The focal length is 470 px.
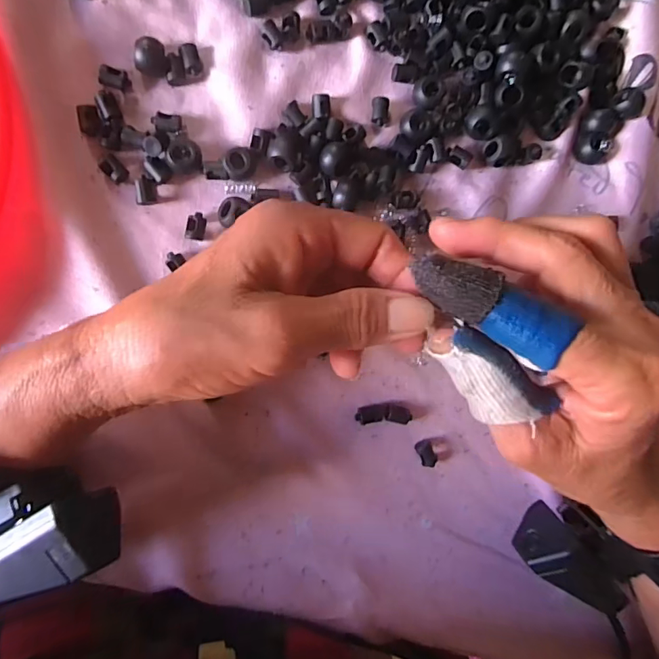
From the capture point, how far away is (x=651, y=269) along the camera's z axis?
0.29m

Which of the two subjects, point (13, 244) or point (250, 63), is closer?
point (13, 244)

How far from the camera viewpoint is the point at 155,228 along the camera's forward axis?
242 mm

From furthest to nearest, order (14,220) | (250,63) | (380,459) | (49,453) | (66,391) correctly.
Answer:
(380,459)
(250,63)
(14,220)
(49,453)
(66,391)

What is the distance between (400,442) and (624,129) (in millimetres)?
228

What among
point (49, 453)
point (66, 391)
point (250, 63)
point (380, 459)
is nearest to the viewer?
point (66, 391)

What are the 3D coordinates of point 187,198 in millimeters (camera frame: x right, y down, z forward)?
(-76, -70, 243)

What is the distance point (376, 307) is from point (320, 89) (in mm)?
144

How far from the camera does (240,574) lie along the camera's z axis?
26.0 cm

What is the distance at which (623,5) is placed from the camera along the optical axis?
0.895ft

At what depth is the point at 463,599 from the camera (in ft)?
0.95

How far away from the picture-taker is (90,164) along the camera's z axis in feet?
0.76

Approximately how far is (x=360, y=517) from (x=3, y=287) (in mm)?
221

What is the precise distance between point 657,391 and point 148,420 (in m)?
0.23

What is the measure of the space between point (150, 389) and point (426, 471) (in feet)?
0.59

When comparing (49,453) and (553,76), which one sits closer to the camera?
(49,453)

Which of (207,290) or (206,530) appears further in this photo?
(206,530)

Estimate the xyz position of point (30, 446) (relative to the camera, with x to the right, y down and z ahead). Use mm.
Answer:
(-110, 43, 171)

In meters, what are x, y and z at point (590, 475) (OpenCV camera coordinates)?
(0.105, 0.059, 0.194)

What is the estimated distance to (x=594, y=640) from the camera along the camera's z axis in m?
0.30

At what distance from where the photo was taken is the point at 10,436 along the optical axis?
0.17 m

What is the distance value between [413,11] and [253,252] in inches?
7.36

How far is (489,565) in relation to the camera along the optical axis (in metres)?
0.29
